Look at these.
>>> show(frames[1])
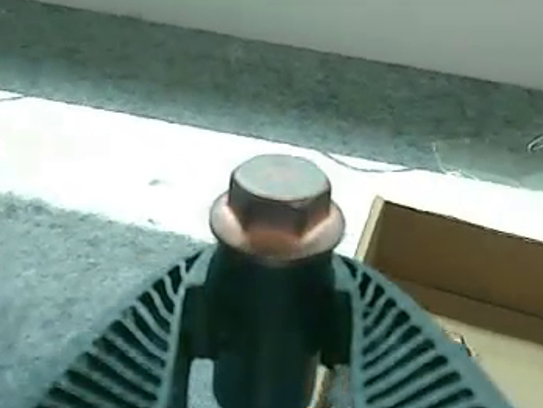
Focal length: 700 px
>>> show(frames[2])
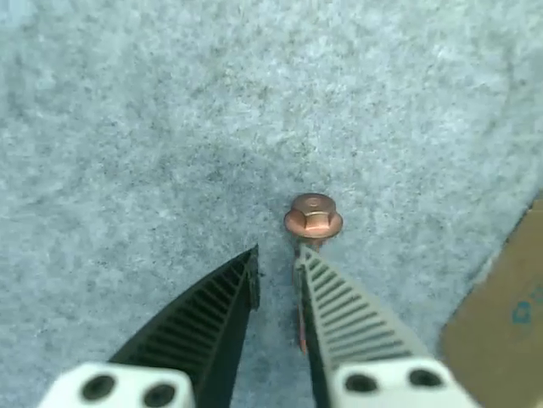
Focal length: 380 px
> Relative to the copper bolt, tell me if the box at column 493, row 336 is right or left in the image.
right
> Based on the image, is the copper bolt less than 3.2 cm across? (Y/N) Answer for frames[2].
Y
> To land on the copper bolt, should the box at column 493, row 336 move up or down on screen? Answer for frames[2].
up
